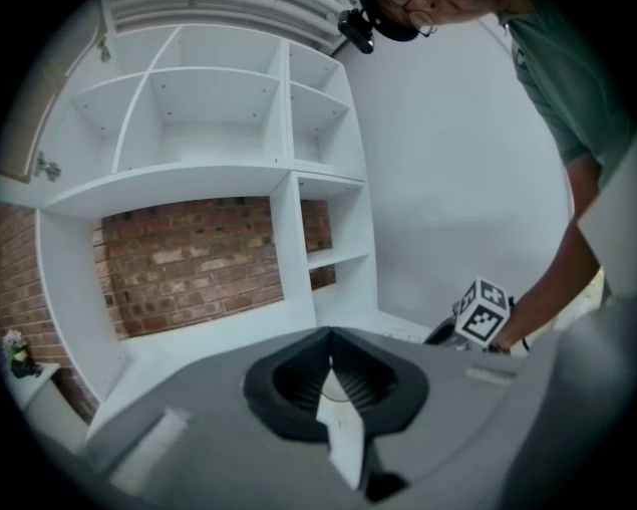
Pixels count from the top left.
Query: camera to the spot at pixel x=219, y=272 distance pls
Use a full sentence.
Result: The camera is separated from the spot at pixel x=219, y=272 by 21.2 in.
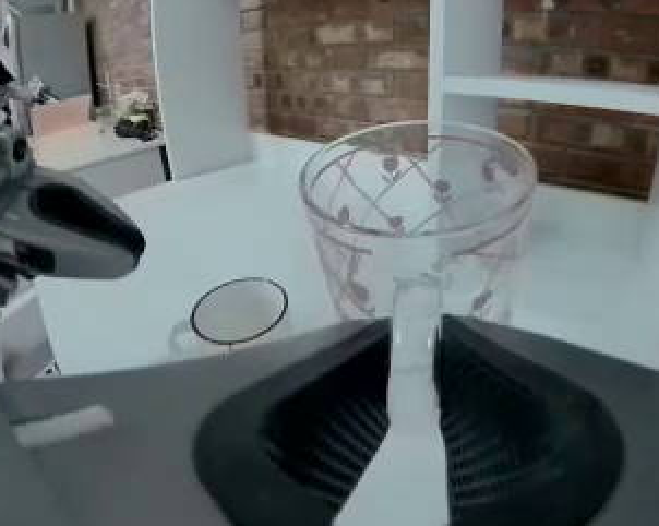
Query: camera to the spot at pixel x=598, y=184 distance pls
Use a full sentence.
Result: The camera is separated from the spot at pixel x=598, y=184 by 17.4 in.
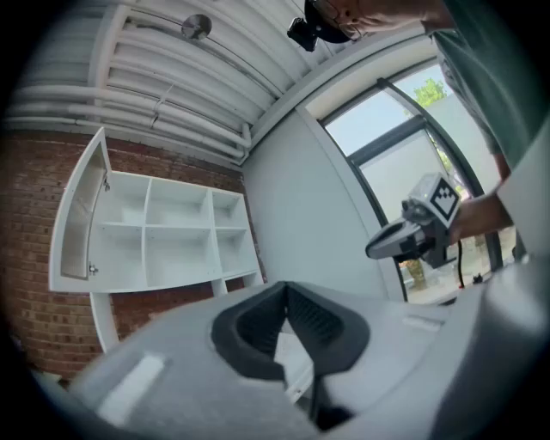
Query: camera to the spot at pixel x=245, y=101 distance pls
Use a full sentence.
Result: The camera is separated from the spot at pixel x=245, y=101 by 46.6 in.
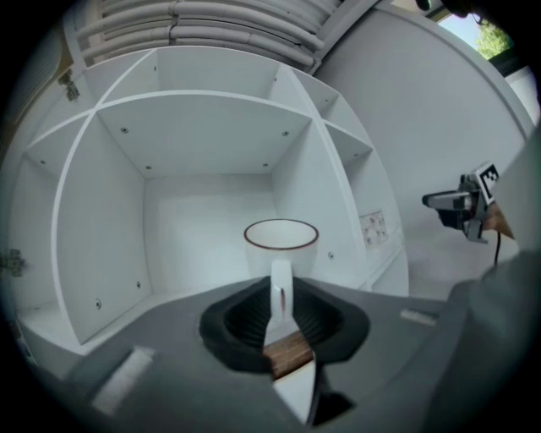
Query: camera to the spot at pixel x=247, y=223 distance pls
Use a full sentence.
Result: The camera is separated from the spot at pixel x=247, y=223 by 14.3 in.
